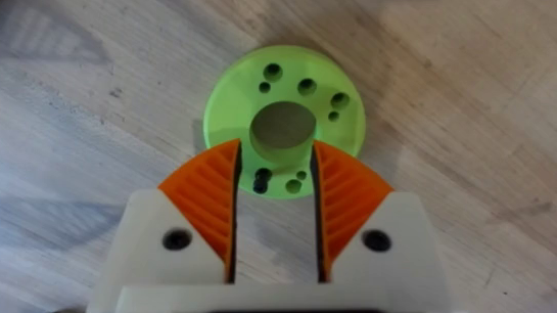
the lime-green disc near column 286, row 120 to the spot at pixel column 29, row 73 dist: 15 cm
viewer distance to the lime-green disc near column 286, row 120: 22 cm
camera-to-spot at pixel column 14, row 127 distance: 22 cm
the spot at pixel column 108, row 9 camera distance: 19 cm
